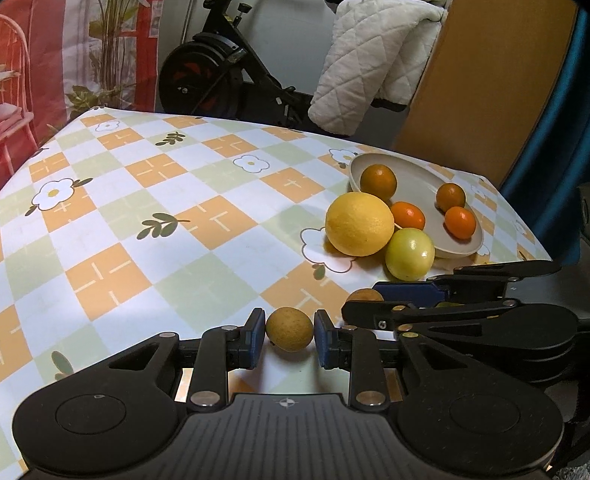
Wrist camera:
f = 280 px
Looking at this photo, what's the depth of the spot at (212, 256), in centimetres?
Somewhere near 21.6 cm.
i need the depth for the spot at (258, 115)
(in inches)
I'd say 42.7 in.
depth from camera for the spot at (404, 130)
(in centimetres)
About 63.3 cm from the camera.
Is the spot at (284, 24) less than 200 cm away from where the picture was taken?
Yes.
